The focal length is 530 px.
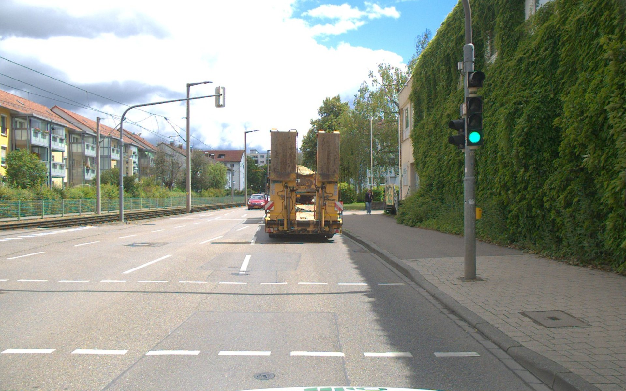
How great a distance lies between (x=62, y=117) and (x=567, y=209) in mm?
64572

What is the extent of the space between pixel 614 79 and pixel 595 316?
4560 millimetres

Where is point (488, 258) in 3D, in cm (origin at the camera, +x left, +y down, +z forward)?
(-372, 138, 1152)

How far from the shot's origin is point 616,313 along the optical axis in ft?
20.9

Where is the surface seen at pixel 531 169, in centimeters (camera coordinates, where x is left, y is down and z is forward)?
(-509, -53, 1258)

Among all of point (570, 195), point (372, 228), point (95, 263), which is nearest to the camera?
point (570, 195)

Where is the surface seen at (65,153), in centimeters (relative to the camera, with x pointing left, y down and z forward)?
(2634, -383, 5477)

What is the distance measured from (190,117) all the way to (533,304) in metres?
36.5

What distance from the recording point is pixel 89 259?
12737mm

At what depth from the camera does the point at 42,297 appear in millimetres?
7987

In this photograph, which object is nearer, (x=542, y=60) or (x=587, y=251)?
(x=587, y=251)

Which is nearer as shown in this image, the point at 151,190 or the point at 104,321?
the point at 104,321

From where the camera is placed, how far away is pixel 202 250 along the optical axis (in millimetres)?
14838

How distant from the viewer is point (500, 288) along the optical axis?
27.5 feet

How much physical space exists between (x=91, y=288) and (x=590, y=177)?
371 inches

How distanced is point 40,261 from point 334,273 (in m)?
7.02

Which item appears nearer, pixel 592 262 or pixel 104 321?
pixel 104 321

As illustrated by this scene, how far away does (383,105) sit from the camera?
54784mm

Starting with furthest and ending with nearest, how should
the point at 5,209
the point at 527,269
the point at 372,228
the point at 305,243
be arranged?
the point at 5,209 > the point at 372,228 > the point at 305,243 > the point at 527,269

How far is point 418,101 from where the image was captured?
30278 millimetres

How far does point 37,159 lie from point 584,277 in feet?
138

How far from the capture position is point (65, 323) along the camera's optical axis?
20.8 feet

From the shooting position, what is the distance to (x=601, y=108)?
935cm
